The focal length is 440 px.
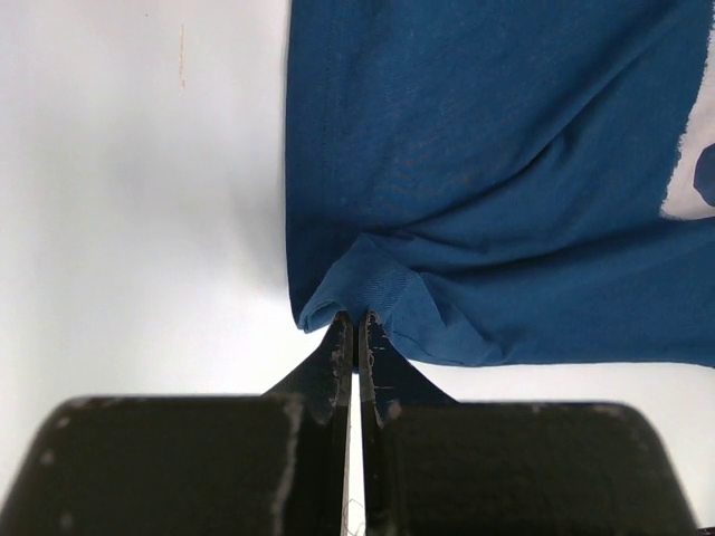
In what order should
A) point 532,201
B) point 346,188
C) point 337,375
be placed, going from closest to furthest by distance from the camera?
point 337,375, point 346,188, point 532,201

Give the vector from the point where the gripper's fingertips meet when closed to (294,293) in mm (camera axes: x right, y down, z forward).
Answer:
(-33, -6, 80)

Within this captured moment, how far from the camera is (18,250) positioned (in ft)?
0.63

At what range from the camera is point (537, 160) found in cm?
25.3

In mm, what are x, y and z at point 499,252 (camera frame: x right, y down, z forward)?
(84, -11, 263)

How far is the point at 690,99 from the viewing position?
0.853ft

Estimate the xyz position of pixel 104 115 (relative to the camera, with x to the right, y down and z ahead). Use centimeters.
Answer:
(-11.2, -6.8, 18.8)

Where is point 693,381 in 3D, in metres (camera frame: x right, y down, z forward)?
(0.260, 0.086, 0.338)

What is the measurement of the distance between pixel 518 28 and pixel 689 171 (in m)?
0.15

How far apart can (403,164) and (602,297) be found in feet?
0.55

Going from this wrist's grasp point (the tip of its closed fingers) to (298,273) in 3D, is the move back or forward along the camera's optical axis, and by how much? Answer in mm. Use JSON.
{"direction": "forward", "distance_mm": 79}

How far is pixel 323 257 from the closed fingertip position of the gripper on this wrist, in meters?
0.09

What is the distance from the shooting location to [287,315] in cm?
23.4

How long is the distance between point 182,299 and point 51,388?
0.08 metres

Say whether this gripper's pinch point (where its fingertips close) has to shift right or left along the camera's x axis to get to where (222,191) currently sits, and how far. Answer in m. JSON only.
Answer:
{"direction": "left", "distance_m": 0.064}

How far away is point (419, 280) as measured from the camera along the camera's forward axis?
0.21 m

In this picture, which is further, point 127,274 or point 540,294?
point 540,294

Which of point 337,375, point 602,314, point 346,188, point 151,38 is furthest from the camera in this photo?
point 602,314

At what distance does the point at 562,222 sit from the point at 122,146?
246 mm

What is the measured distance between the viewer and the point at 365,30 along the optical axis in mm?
200

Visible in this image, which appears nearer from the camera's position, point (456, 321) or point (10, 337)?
point (10, 337)

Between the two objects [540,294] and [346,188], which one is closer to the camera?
[346,188]

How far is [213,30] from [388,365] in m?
0.17

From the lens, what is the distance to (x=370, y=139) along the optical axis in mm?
226

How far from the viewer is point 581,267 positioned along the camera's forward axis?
27.5cm

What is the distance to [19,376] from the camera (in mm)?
206

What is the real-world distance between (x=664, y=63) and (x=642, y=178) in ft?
0.21
